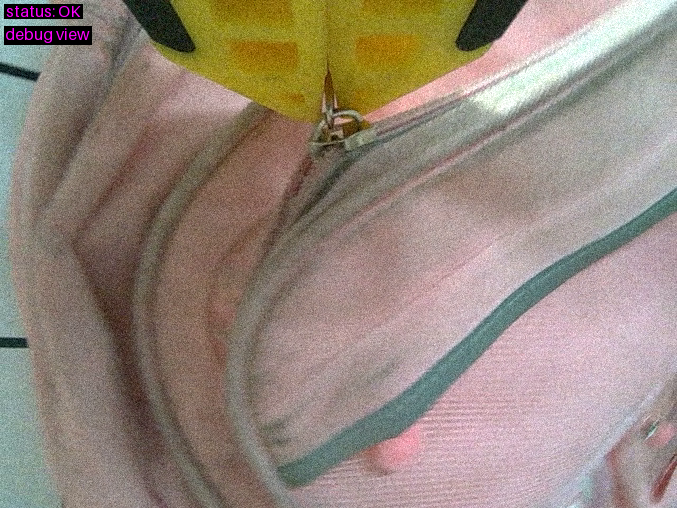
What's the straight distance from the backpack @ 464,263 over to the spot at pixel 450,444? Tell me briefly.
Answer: Around 5.1cm, point to point.
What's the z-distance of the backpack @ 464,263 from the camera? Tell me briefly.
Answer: 10.6cm, roughly.
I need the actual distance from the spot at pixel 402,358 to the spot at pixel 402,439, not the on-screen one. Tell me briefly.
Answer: I'd say 2.3cm.
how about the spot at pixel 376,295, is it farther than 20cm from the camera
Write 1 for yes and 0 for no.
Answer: 0
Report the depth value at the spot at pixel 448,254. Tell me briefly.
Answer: The spot at pixel 448,254 sits about 10.4cm away.
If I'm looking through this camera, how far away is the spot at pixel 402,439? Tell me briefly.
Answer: 11.0cm.
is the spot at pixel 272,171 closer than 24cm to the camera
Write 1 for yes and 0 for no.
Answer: 1
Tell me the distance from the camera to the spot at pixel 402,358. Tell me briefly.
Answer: About 10.6cm from the camera.
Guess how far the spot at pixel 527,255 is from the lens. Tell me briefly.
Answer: Close to 11.4cm.
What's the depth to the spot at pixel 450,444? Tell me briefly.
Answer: The spot at pixel 450,444 sits about 11.5cm away.
